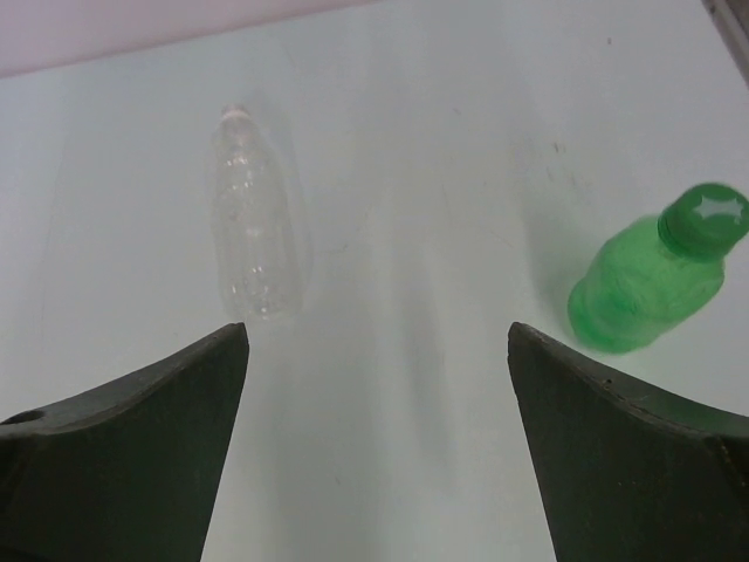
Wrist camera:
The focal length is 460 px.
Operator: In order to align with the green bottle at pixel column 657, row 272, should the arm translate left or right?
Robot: right
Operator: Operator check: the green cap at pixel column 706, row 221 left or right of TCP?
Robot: right
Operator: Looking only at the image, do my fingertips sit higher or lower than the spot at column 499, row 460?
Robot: higher
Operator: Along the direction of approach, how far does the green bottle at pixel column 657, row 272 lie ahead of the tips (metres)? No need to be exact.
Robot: 0.07 metres
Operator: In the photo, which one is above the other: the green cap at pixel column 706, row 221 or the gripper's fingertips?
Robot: the green cap at pixel column 706, row 221
